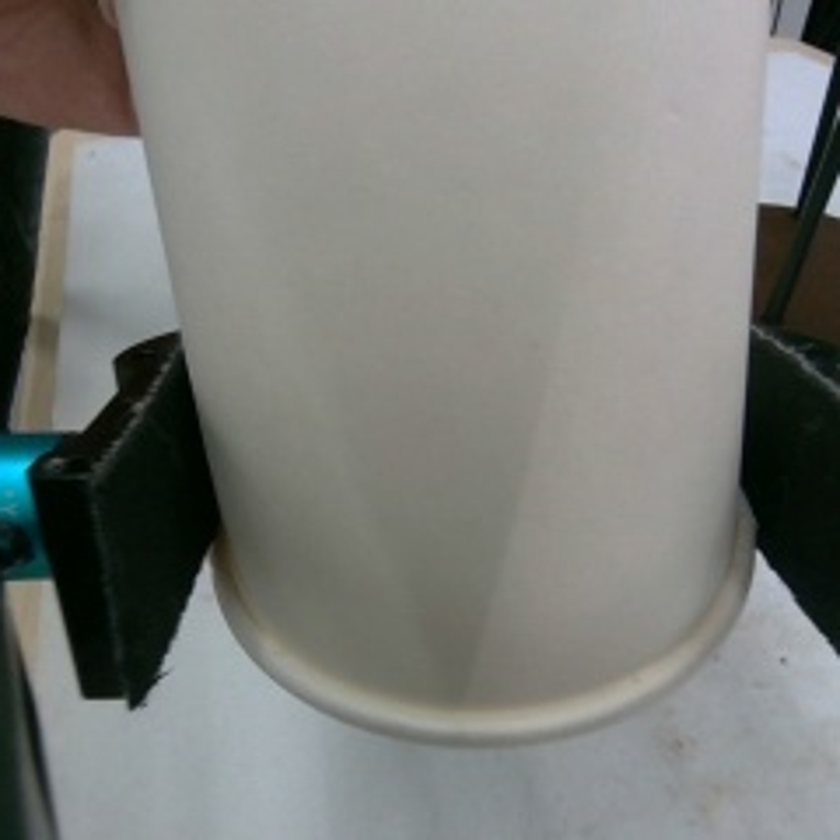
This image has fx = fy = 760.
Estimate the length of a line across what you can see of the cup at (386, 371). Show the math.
True size ~ 6.1 cm
Edge pixels: (190, 371), (743, 371)
Size in the image = 743 - 190 = 553 px
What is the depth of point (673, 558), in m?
0.085
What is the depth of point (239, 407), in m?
0.082
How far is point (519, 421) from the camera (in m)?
0.072
